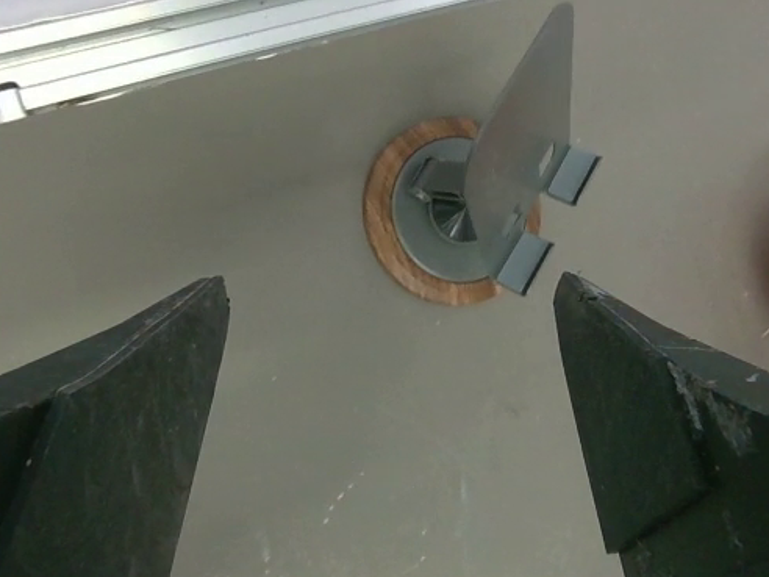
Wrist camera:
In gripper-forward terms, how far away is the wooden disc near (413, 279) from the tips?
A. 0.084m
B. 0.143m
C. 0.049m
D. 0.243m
A. 0.084m
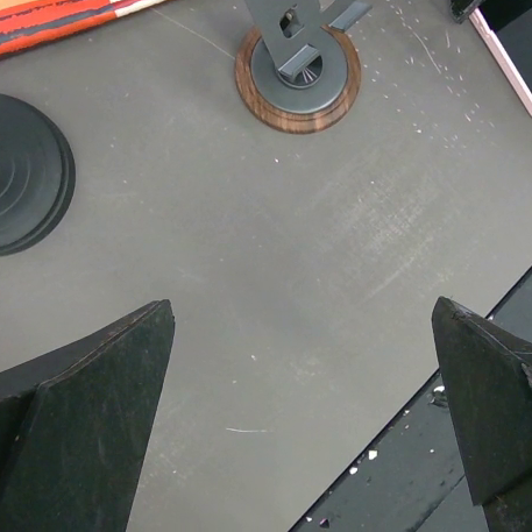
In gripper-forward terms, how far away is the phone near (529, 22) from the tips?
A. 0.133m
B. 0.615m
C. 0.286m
C. 0.286m
